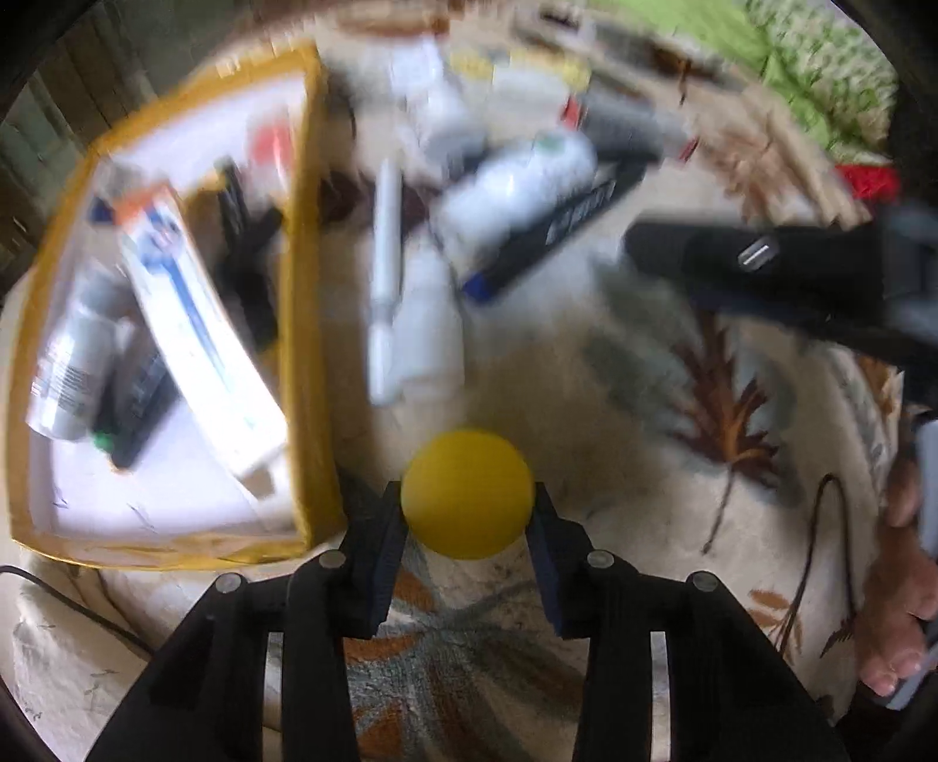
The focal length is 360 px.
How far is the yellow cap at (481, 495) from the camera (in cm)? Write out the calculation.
Actual size ≈ 3.9 cm
Edge pixels: (401, 495), (533, 495)
Size in the image = 533 − 401 = 132 px
Depth = focal length × actual size / size in the image = 360 × 3.9 / 132 = 10.6 cm
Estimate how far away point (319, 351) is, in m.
0.131
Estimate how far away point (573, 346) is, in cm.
14.6
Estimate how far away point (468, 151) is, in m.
0.154
